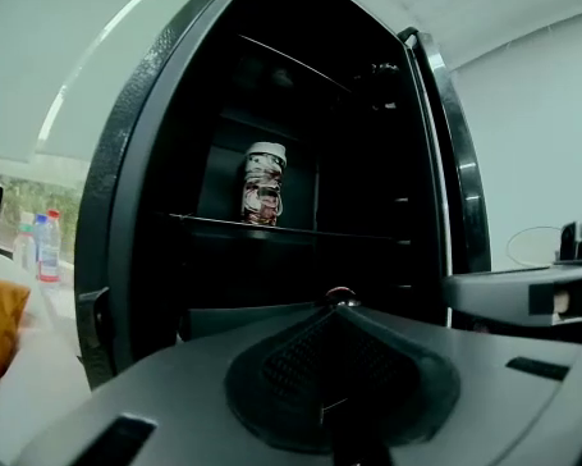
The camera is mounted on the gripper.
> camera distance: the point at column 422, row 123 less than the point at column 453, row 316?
No
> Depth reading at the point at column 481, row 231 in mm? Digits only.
185
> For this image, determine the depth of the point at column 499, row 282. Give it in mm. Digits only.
73
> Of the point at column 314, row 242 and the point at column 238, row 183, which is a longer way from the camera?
point at column 314, row 242
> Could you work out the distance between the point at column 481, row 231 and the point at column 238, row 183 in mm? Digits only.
445
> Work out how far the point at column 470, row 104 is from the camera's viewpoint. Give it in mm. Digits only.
1200
